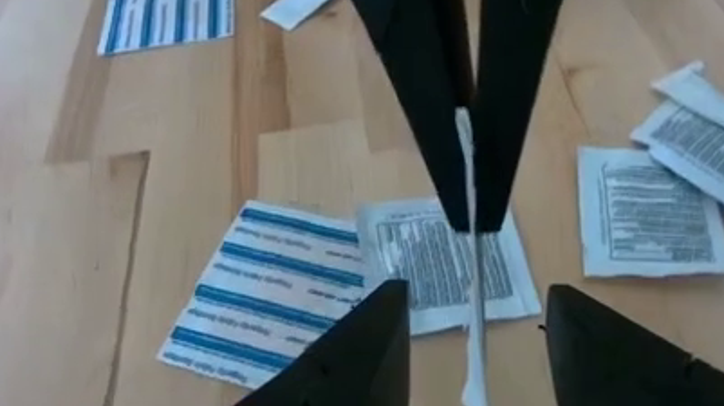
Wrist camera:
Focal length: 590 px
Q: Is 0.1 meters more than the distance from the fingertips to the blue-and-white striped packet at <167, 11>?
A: Nope.
